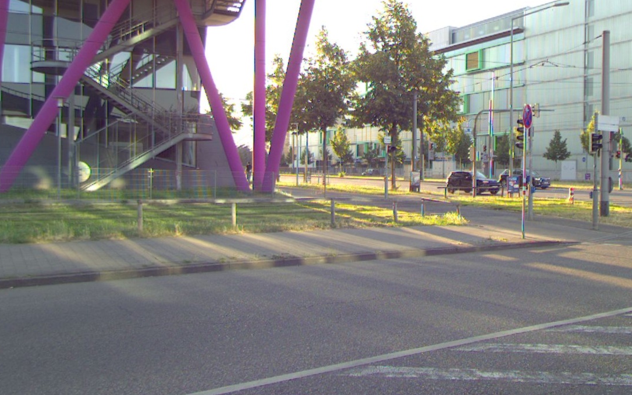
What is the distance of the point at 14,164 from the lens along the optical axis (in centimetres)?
2789

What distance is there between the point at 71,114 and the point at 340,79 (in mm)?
20478

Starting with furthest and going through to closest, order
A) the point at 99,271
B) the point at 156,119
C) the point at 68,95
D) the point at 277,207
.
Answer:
the point at 156,119 → the point at 68,95 → the point at 277,207 → the point at 99,271

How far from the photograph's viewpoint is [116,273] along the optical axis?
29.5 ft

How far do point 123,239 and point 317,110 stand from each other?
36650 mm

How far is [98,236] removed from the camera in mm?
11837

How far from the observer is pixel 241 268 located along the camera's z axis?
9354 millimetres

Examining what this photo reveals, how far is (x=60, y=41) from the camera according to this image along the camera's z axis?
113ft

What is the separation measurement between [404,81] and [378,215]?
79.4ft

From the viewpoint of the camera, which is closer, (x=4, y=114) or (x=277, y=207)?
(x=277, y=207)

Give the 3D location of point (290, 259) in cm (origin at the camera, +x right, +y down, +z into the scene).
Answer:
(-45, 105, 1034)

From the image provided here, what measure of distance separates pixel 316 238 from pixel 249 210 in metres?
7.69

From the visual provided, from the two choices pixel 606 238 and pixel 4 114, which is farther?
pixel 4 114

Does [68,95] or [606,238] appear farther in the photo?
[68,95]

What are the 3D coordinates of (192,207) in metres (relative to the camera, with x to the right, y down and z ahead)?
(-4.22, 0.33, 20.23)

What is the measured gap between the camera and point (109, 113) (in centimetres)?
3543

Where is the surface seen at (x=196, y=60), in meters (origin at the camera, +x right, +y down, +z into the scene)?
(-6.37, -7.12, 31.33)

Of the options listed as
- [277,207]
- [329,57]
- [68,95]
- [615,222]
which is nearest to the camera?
[615,222]

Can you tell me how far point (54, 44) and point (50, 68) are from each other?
3928mm

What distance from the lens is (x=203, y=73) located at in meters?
31.5

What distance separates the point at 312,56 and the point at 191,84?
14.2m

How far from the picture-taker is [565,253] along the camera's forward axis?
10.9 m

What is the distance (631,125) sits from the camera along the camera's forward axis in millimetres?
72549
